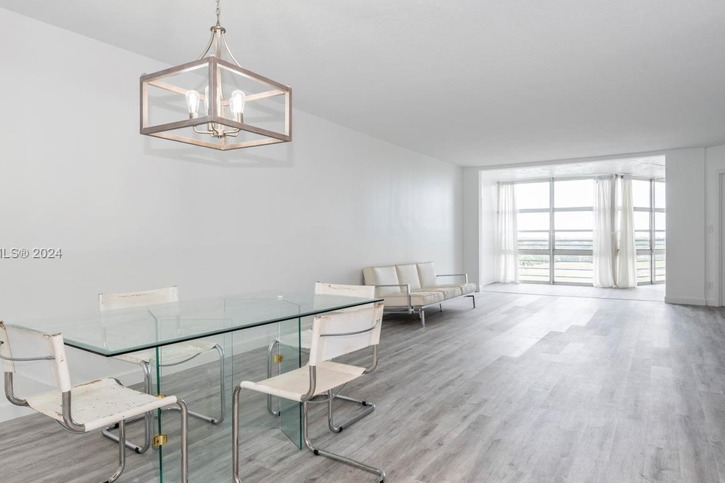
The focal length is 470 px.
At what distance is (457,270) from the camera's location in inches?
368

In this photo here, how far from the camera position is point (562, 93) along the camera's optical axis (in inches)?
182

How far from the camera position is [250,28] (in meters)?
3.16

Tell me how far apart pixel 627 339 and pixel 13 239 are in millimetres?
5559

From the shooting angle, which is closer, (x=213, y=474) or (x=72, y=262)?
(x=213, y=474)

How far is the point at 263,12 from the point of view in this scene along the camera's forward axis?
9.68 feet

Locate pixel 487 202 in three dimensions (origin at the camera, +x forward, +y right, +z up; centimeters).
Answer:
(1061, 279, 86)

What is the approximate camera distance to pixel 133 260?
3.57m

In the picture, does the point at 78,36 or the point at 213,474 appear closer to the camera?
the point at 213,474

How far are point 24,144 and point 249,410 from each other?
2.21 m

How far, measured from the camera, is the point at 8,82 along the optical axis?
2.94m

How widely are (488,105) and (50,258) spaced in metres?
4.20

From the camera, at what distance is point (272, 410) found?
2738 millimetres

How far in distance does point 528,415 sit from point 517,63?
2683 millimetres

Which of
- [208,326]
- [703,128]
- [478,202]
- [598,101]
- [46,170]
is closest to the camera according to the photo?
[208,326]

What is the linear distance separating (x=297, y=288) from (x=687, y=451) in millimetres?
3667

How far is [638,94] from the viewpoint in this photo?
4634 millimetres

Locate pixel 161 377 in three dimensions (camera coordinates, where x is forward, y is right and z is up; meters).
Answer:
(2.00, -0.86, -0.58)

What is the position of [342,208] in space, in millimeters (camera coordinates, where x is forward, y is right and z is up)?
(5950, -247, 405)

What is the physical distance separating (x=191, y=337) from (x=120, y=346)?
0.24 meters

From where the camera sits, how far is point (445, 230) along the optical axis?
8.87 meters

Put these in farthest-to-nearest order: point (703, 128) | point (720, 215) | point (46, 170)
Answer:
point (720, 215) → point (703, 128) → point (46, 170)
